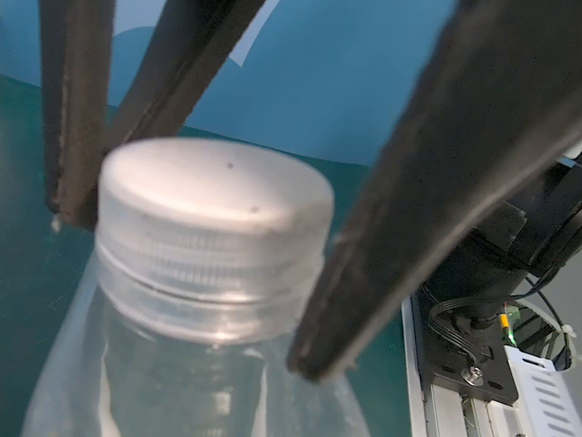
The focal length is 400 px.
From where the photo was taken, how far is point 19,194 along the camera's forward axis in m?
0.36

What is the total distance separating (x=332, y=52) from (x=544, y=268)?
34.5 cm

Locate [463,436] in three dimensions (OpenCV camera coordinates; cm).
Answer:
(11.9, 14.4, 30.6)

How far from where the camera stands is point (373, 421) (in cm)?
29.0

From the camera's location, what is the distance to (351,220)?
0.07 m

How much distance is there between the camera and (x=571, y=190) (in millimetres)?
322

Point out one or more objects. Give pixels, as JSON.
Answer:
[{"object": "white screw cap", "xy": [219, 197]}]

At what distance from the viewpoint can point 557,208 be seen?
0.33m

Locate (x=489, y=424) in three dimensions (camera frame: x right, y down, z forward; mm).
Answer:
(141, 142, 322)

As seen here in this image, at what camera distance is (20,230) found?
1.064 ft

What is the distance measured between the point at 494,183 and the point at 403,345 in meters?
0.32

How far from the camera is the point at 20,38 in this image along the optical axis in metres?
0.60

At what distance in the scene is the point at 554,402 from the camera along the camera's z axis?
1.174ft
